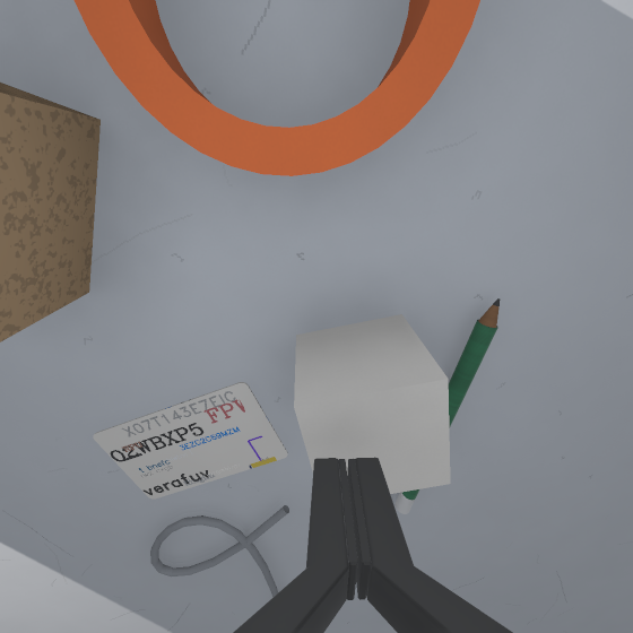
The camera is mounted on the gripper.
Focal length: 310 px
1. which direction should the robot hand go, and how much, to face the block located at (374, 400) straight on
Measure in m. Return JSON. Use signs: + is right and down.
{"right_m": 0.010, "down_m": -0.015}
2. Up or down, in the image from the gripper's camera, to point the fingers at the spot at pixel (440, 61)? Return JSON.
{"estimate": "up"}
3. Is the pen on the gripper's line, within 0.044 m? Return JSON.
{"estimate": false}
